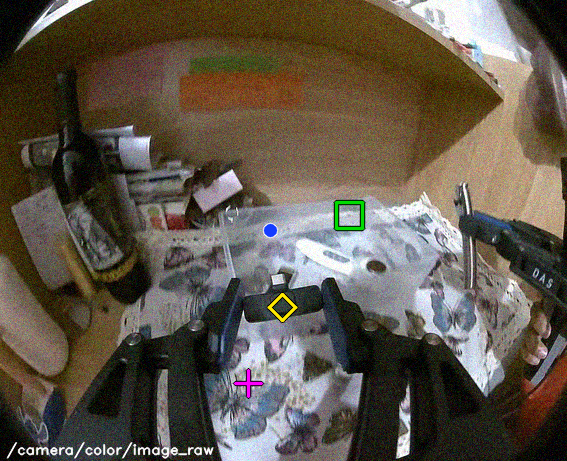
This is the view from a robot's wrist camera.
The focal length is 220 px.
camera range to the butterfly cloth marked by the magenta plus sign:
17.1 cm
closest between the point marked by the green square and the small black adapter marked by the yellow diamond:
the small black adapter marked by the yellow diamond
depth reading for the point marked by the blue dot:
36.2 cm
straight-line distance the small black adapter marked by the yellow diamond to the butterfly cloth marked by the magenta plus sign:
12.8 cm
